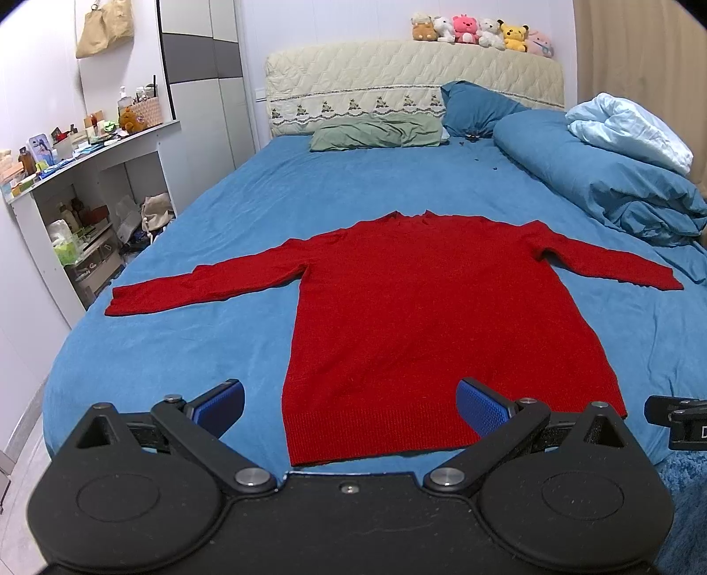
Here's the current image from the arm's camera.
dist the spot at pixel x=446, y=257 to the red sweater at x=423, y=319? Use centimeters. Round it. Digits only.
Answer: 18
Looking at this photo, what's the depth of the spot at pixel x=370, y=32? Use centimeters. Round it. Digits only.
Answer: 144
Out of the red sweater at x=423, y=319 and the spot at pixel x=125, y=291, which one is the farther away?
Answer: spot at pixel x=125, y=291
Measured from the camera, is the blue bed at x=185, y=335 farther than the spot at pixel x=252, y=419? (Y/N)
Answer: Y
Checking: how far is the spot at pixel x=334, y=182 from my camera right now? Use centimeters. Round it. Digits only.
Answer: 99
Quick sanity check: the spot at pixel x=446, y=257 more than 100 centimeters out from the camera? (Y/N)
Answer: N
